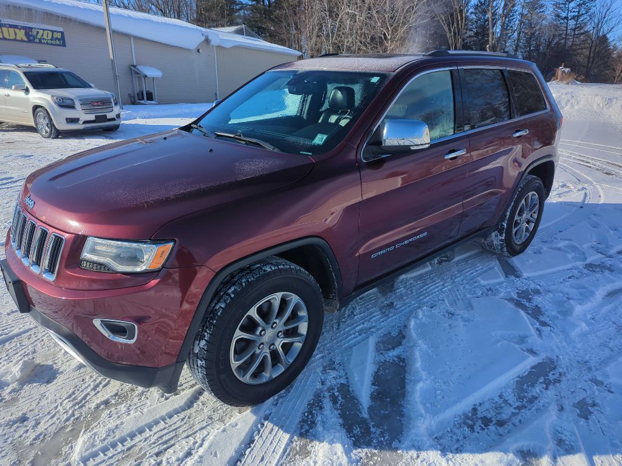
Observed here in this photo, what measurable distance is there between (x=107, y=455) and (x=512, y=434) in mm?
2071

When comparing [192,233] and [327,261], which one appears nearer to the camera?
[192,233]

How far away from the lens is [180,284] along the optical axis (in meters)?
1.96

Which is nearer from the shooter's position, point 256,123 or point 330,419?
point 330,419

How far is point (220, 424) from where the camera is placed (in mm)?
2328

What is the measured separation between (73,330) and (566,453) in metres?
2.47

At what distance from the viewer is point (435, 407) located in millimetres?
2426

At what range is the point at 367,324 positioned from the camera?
318 cm

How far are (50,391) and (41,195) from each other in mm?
1154

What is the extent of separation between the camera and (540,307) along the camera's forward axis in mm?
3396

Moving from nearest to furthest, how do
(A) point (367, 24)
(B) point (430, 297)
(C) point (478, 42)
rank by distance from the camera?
(B) point (430, 297), (A) point (367, 24), (C) point (478, 42)

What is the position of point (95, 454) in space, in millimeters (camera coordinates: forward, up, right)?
(2145, -1101, -1071)

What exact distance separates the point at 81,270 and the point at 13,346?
1.41 metres

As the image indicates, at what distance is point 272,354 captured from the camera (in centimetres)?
246

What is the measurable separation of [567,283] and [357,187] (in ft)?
7.94

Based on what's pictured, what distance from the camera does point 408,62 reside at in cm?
304

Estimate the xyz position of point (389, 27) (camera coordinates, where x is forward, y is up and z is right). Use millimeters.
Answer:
(19750, 9416, 3592)

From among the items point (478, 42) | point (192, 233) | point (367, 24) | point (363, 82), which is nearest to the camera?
point (192, 233)

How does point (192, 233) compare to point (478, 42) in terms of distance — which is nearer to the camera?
point (192, 233)

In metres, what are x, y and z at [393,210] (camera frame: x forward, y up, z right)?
(2.80, 0.14, 0.54)

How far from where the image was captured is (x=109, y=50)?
16.4 metres

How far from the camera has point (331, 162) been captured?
2.49m

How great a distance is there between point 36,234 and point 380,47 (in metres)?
22.2
